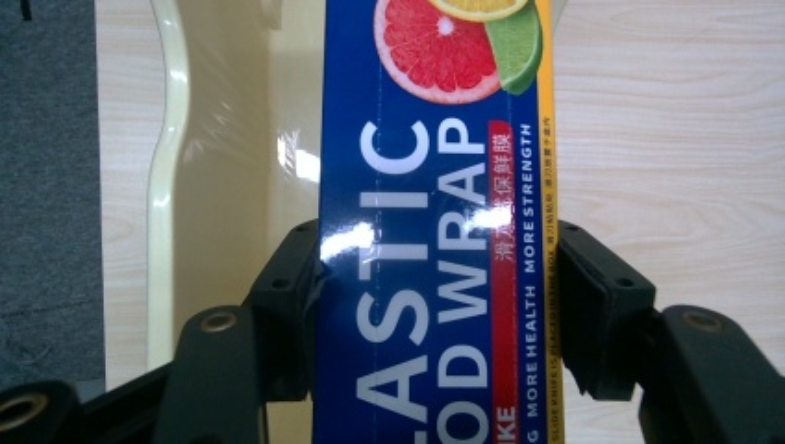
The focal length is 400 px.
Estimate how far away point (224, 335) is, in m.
0.06
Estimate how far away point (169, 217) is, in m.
0.16
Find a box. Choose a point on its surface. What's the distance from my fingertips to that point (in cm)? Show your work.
Where the fingertips would meet: pixel (427, 248), depth ≈ 11.4 cm
Box: pixel (436, 230), depth ≈ 8.4 cm
Ahead = object depth - fingertip depth = 8.4 - 11.4 = -3.0 cm
Right of the fingertips ≈ -0.1 cm
Down from the fingertips ≈ -0.6 cm
Distance = √(ahead² + right² + down²) = √((-3.0)² + (-0.1)² + (-0.6)²) = 3.1 cm
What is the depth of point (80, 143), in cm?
92.0
